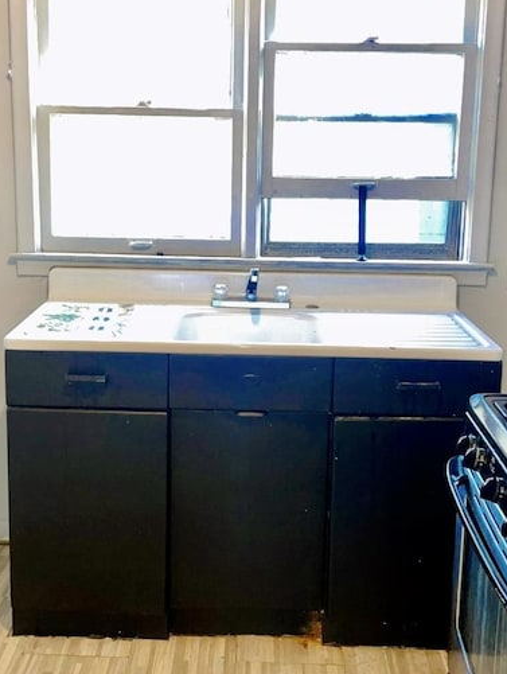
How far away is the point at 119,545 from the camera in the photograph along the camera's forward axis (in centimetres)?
214

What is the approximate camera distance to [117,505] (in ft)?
6.93

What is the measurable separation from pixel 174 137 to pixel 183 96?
0.45 ft

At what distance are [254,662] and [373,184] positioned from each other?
1468mm

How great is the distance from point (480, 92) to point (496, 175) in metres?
0.27

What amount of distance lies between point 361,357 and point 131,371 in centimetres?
62

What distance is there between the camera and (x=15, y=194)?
2475 millimetres

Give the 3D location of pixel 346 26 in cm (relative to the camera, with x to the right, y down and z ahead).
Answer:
(30, -100, 241)

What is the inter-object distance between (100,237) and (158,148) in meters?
0.36

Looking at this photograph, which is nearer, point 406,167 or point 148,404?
point 148,404

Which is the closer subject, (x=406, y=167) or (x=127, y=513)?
(x=127, y=513)

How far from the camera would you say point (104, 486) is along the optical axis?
2100 mm

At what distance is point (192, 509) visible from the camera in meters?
2.13

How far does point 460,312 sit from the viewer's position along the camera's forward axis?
2.49m

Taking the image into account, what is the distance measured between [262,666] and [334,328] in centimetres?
98

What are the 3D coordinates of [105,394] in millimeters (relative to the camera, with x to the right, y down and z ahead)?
(-401, 155, 2058)

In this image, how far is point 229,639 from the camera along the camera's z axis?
7.37ft

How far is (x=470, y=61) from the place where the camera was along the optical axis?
2.40m

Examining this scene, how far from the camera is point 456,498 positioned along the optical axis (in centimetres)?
162

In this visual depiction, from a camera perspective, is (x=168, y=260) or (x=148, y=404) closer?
(x=148, y=404)

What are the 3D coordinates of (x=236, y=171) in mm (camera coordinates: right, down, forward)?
(-59, -551, 2506)
